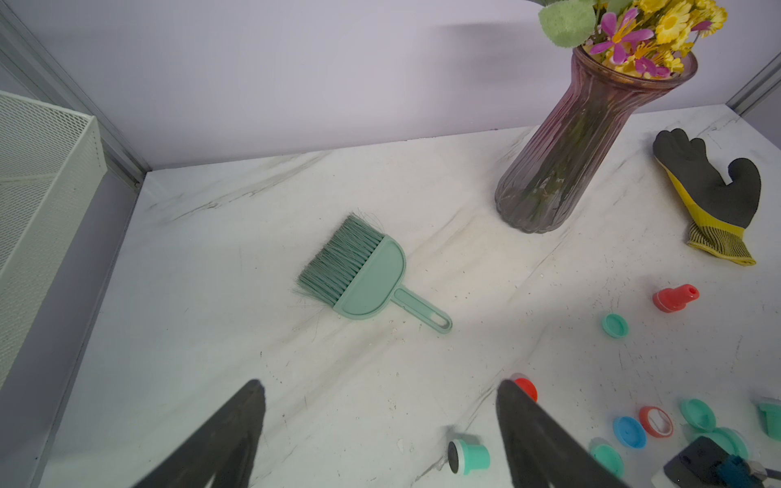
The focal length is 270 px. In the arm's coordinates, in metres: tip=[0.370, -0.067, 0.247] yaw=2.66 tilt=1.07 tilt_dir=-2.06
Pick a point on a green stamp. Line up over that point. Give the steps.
Green stamp: pixel (469, 456)
Going straight down, the gripper lands at: (384, 426)
Error right in the picture ≈ 0.079 m
Error up in the picture ≈ -0.023 m
Picture right, in the arm's axes = (cos(yaw), sin(yaw)) = (cos(2.66), sin(2.66)) = (-0.886, 0.463)
Picture up, in the arm's axes = (-sin(yaw), cos(yaw)) = (-0.463, -0.886)
Move = error right · picture right + error up · picture up = 0.079 · (-0.886, 0.463) + (-0.023) · (-0.463, -0.886) = (-0.059, 0.057) m
Target = tip + move = (0.370, -0.067) + (-0.059, 0.057) = (0.311, -0.010) m
Distance to move = √((-0.059)² + 0.057²) = 0.082 m
Lined up before the move (within 0.02 m)? 0.082 ≥ 0.02, so no
